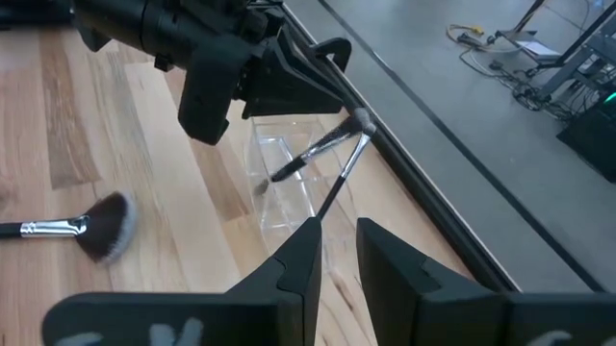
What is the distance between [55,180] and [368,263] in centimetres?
32.5

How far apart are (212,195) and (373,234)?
25.9cm

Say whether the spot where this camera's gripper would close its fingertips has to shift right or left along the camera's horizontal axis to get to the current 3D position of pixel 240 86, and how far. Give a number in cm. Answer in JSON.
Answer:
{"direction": "left", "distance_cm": 5.8}

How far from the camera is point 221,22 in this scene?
0.627ft

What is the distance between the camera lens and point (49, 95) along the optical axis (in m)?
0.35

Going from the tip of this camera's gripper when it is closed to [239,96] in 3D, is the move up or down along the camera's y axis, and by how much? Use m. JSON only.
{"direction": "up", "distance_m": 0.075}

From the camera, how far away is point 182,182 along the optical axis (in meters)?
0.32

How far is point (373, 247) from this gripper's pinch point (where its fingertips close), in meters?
0.03

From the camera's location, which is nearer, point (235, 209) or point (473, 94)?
point (235, 209)

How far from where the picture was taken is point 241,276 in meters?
0.28

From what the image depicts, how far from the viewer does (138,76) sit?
400mm

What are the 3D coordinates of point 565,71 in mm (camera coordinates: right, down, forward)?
(1907, -777, 2297)

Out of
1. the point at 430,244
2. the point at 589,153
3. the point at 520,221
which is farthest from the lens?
the point at 589,153

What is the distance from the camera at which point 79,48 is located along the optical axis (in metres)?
0.41

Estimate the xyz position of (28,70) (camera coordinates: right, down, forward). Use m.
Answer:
(-0.326, -0.124, 0.362)

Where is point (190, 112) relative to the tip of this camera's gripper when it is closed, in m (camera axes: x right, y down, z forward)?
(-0.082, -0.057, 0.079)

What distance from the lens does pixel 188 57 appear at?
0.20 meters

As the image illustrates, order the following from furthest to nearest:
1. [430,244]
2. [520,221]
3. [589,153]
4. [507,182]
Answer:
[589,153] → [507,182] → [520,221] → [430,244]

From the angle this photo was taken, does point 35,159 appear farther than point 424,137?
No

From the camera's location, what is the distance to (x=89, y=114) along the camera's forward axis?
34.5 centimetres

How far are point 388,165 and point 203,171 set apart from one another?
0.749 ft

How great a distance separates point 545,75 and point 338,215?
3050 mm

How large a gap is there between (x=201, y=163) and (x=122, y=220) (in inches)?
3.89

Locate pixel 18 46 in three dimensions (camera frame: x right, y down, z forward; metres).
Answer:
(-0.355, -0.160, 0.382)

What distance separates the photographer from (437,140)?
1832mm

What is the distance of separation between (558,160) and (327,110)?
234.8cm
